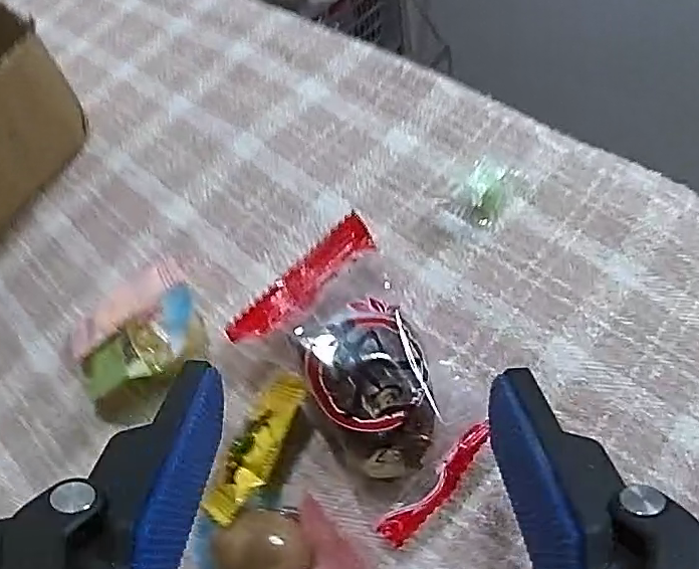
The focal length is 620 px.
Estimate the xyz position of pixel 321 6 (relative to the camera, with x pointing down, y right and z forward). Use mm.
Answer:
(-327, -33, 681)

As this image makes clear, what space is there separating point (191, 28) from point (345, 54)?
3.47 inches

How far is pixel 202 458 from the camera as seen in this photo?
104mm

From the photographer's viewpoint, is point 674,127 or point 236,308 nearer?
point 236,308

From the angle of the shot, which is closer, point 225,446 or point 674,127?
point 225,446

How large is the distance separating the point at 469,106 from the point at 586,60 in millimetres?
538

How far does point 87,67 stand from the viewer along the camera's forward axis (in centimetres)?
29.2

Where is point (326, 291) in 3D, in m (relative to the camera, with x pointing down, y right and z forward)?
(0.002, -0.007, 0.188)

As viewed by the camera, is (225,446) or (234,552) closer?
(234,552)

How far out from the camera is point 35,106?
225 mm

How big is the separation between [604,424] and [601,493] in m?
0.10

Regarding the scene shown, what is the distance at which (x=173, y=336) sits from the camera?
18.4 centimetres

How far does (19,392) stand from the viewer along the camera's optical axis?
20.6 centimetres

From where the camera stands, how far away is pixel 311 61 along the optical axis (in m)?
0.26

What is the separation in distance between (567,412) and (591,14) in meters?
0.60

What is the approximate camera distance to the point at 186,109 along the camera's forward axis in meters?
0.26

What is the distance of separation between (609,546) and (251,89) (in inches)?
9.24

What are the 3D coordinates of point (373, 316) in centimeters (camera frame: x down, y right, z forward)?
(0.9, 0.6, 16.9)

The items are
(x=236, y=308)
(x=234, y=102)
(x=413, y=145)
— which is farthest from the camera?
(x=234, y=102)

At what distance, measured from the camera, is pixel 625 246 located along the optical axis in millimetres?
198

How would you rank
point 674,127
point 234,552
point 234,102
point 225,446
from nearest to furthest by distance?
point 234,552
point 225,446
point 234,102
point 674,127

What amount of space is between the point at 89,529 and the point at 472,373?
0.444ft

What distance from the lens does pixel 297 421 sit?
0.619ft
